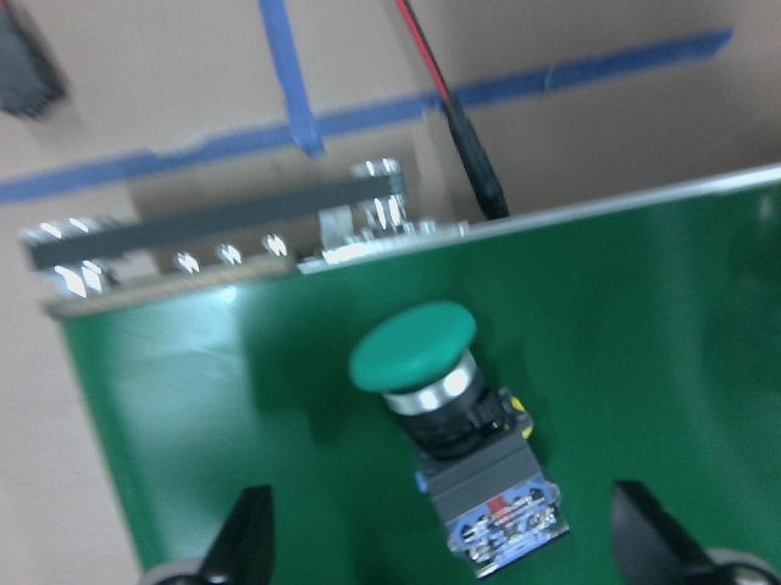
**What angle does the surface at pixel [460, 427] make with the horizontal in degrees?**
7

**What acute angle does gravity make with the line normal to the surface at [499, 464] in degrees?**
5

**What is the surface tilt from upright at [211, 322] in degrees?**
88

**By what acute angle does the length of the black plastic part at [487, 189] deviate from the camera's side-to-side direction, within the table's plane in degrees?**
64

